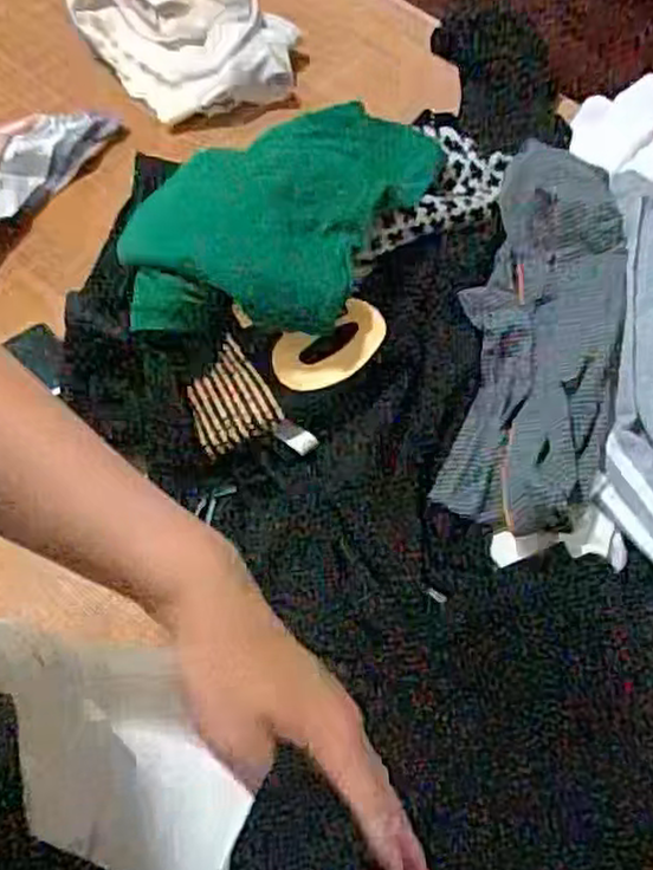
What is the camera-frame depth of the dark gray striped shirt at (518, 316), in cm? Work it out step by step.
Edges: (567, 150), (510, 531)
Actual span across the view ≈ 28.8 cm
Span in the image = √((567 − 510)² + (531 − 150)²) = 385 px
Focal length ≈ 830 px
Depth = focal length × actual span / span in the image = 830 × 28.8 / 385 = 62.1 cm
